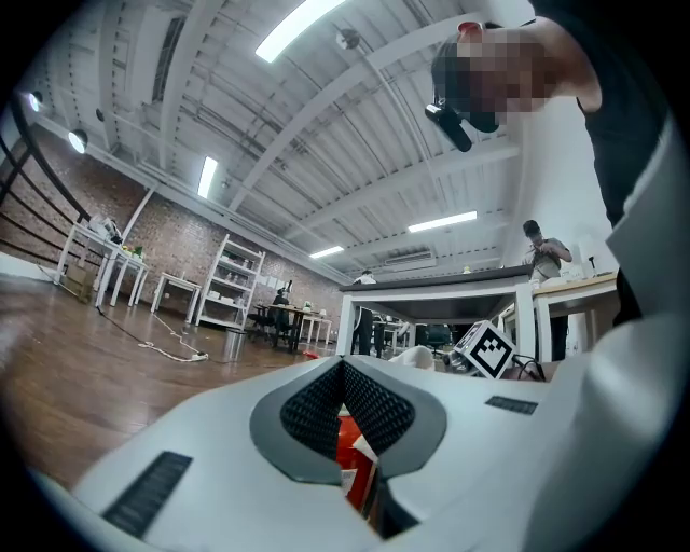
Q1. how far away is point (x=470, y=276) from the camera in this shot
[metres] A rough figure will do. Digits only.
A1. 0.5

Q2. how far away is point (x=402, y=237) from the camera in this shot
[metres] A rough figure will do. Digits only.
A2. 4.0

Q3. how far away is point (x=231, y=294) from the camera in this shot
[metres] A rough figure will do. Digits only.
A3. 3.6

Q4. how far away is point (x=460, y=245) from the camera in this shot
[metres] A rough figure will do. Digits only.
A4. 4.0

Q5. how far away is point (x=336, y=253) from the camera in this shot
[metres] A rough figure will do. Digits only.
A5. 5.3

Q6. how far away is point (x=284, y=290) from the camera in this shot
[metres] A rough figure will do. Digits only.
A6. 3.5

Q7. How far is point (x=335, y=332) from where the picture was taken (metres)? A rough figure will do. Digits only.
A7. 6.3

